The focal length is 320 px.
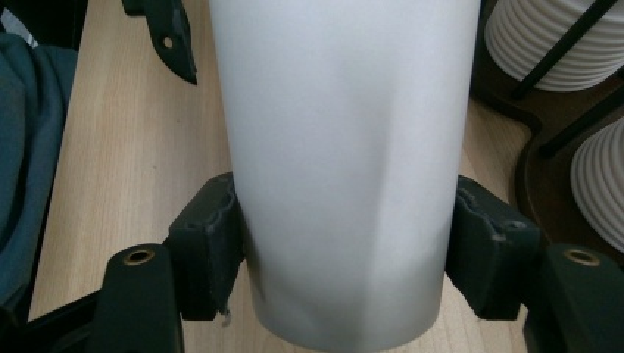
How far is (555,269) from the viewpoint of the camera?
0.057 m

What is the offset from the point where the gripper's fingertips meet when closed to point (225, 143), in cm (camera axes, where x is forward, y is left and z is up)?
(8.6, 6.1, 2.9)

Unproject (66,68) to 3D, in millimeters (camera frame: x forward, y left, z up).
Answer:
(270, 208, 93)

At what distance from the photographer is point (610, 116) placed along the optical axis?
17.7 cm

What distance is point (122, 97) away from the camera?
216 mm

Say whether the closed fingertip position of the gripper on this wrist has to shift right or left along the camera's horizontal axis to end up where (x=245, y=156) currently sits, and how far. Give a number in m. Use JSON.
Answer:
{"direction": "left", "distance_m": 0.023}

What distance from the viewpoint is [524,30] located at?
165 mm

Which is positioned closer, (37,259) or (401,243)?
(401,243)

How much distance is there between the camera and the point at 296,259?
0.070 metres

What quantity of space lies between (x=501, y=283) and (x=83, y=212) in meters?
0.211

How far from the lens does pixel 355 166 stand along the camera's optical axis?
0.202ft

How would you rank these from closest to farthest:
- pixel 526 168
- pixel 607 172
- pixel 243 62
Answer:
pixel 243 62, pixel 607 172, pixel 526 168

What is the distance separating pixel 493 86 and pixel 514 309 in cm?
15.6

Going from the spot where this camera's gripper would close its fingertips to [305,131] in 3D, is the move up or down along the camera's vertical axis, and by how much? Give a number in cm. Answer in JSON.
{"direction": "up", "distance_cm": 1.7}

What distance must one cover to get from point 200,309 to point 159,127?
164 mm

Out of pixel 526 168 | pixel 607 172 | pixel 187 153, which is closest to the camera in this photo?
pixel 607 172

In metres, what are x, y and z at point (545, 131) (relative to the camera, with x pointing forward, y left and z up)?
(0.174, -0.129, 0.025)

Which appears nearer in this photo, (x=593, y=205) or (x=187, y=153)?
(x=593, y=205)

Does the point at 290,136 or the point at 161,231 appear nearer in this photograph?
the point at 290,136

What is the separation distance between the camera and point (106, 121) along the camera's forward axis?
0.687ft

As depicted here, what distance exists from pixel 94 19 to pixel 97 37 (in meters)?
0.020

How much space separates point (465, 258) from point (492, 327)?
10.4 cm

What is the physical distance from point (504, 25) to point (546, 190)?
94 millimetres

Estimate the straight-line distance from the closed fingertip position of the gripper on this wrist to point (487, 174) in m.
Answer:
0.115

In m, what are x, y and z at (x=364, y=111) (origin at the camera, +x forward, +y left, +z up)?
(0.058, -0.010, 0.012)

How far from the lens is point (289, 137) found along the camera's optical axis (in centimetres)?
6.1

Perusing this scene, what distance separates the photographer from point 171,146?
199 millimetres
